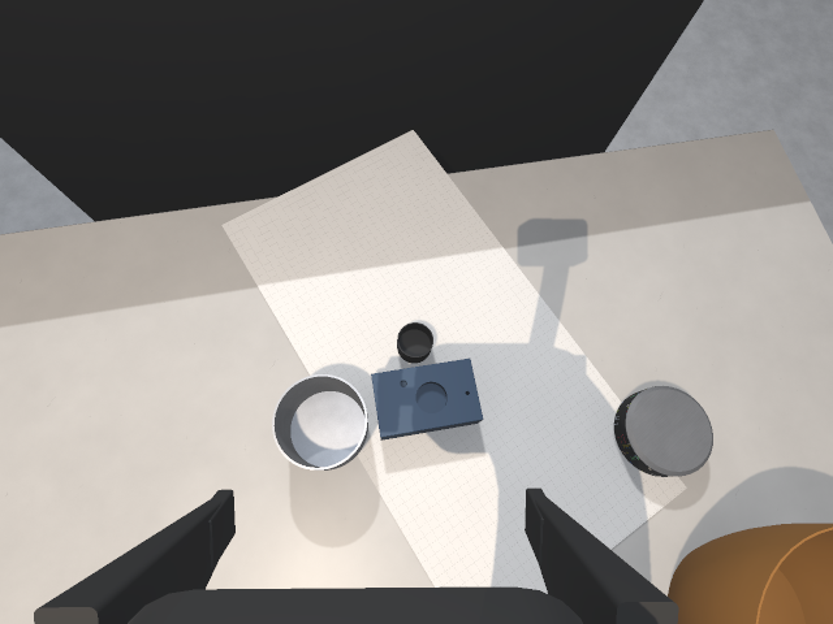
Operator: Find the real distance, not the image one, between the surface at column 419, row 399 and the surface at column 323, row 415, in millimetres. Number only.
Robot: 97
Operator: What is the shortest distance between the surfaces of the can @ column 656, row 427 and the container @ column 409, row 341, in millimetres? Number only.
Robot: 198
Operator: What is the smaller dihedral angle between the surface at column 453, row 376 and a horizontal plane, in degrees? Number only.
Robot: 0
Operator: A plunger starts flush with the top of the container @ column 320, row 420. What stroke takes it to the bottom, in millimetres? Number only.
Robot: 63
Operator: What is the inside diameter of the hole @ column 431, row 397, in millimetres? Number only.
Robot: 30
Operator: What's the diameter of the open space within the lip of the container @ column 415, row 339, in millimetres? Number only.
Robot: 34
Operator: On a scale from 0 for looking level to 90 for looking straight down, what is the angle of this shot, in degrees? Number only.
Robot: 71
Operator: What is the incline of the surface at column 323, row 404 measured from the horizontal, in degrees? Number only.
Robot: 0
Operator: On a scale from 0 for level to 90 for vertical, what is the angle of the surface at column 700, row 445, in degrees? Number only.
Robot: 0
